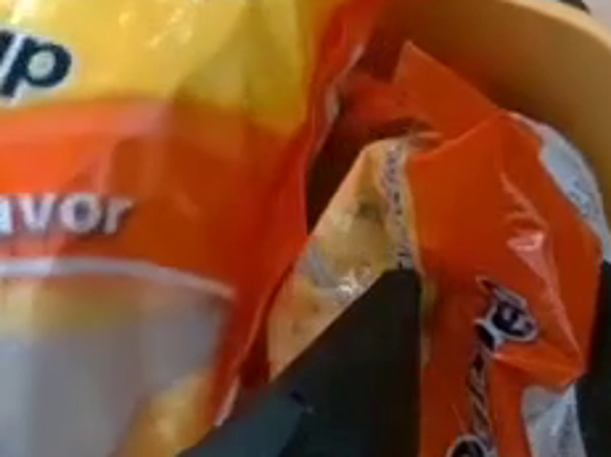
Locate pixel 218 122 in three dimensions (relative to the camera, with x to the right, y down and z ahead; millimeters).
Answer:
(-11, -13, 110)

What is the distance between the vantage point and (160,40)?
4.16 inches

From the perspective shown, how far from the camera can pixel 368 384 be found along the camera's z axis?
73mm

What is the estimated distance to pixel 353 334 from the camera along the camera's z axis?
0.083m

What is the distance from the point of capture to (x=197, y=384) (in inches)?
4.63

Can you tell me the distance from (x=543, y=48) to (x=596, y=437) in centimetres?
7.3

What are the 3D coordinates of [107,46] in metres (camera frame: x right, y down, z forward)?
(-0.023, -0.022, 0.105)

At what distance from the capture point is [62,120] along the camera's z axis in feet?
0.338

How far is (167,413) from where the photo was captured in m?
0.116

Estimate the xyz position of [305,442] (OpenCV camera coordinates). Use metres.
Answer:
(0.000, 0.015, 0.064)

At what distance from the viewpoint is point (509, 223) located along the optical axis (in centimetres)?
10.2

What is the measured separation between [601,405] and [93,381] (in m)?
0.060

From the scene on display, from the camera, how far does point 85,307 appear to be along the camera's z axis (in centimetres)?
10.7

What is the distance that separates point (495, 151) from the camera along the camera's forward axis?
0.102 metres
